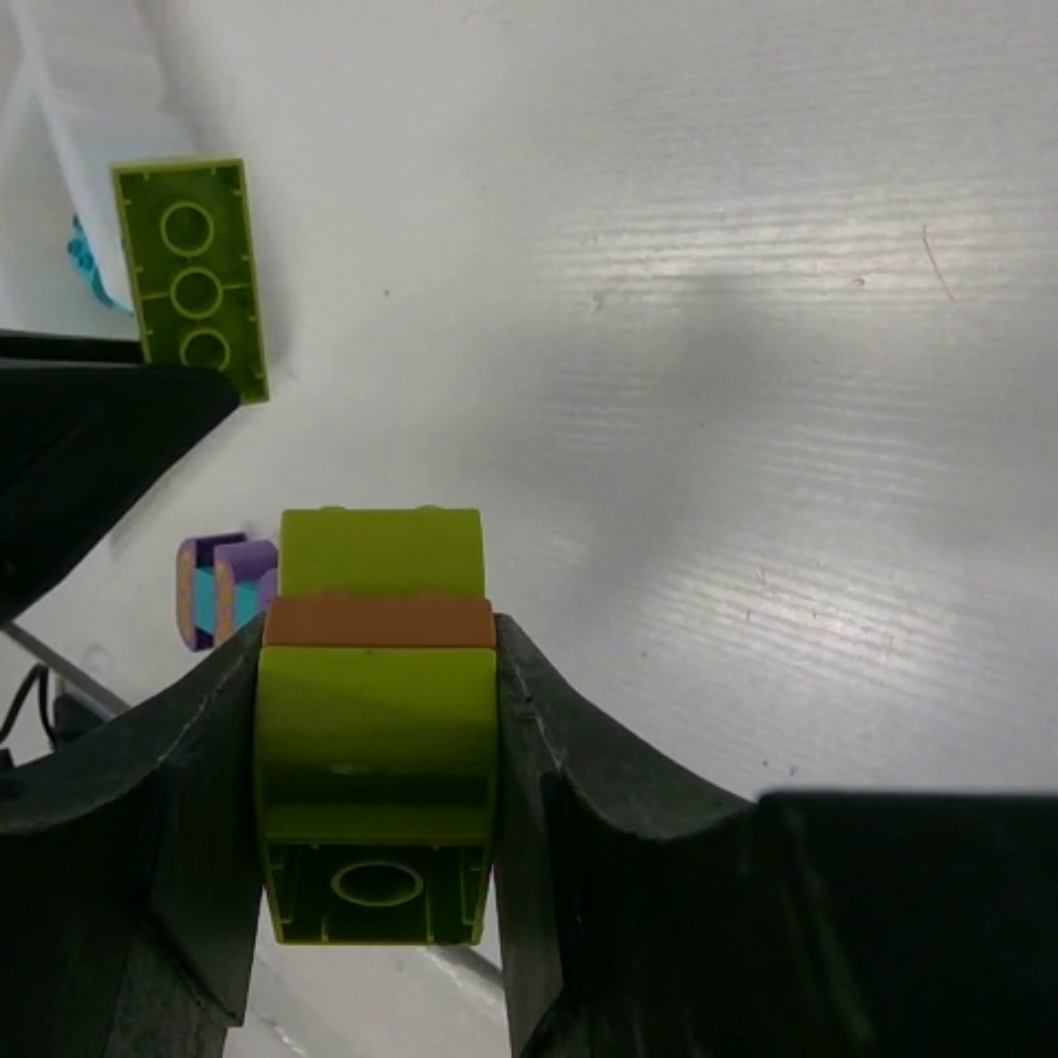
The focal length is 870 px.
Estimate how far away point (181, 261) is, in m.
0.22
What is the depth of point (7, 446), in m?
0.21
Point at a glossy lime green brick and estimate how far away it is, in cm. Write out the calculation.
Position in the image: (186, 225)
Endpoints: (178, 164), (201, 366)
Span in the image = √((201 − 178)² + (366 − 164)²) = 203 px
Physical span ≈ 5.0 cm
Depth = focal length × physical span / span in the image = 870 × 5.0 / 203 = 21.4 cm
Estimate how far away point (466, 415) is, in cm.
35.1
